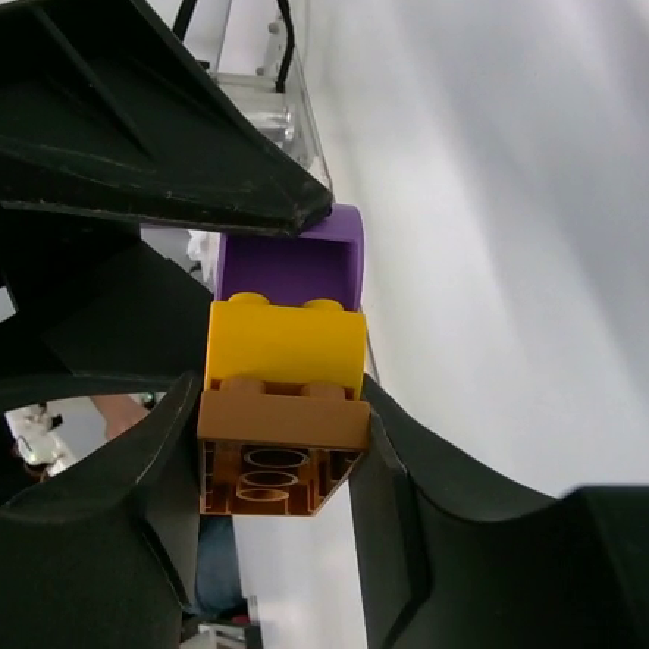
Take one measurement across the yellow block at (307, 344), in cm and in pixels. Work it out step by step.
Actual size ≈ 3.1 cm
Edges: (208, 339), (365, 347)
Size in the image = √((365 − 208)² + (347 − 339)²) = 157 px
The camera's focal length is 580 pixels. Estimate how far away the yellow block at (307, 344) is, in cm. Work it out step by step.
Distance = focal length × actual size / size in the image = 580 × 3.1 / 157 = 11.5 cm
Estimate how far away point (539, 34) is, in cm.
26.1
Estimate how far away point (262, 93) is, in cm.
56.1
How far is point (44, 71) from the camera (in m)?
0.13
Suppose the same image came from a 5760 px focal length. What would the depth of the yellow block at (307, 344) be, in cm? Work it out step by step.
Distance = focal length × actual size / size in the image = 5760 × 3.1 / 157 = 113.7 cm
